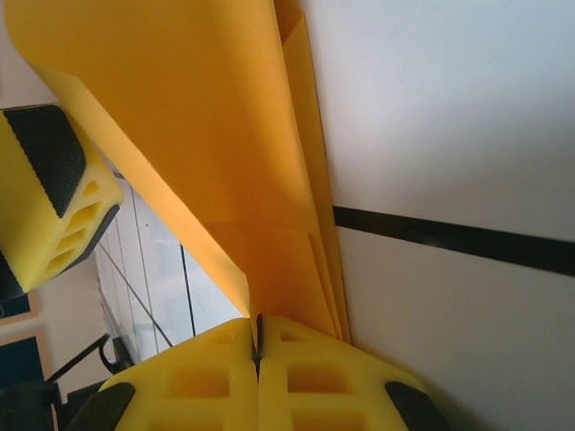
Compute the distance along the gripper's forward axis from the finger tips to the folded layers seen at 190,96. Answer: 1.8 cm.
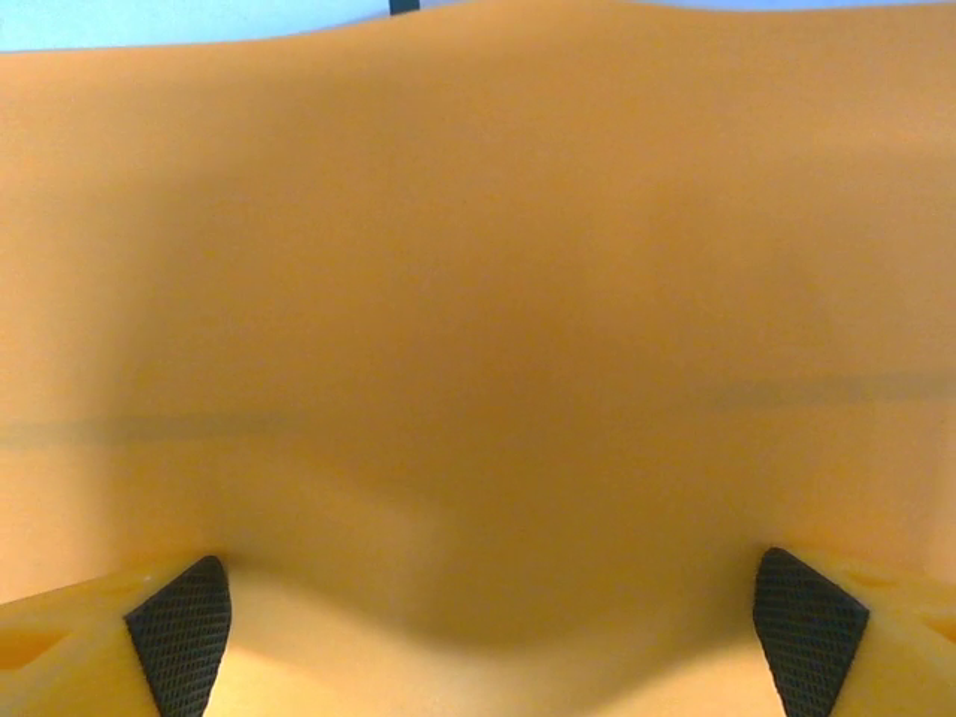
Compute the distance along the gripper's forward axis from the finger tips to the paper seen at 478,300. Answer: 1.0 cm.
